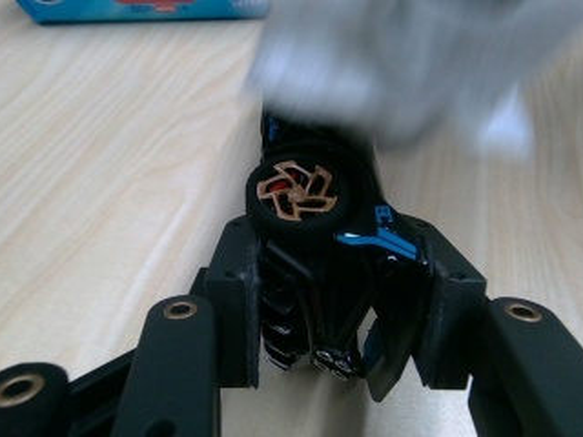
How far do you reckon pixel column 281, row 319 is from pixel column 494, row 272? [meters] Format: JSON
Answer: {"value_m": 0.100}
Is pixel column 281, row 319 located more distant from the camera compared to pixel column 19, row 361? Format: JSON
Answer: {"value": false}
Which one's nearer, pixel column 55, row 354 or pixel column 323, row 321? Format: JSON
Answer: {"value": "pixel column 323, row 321"}
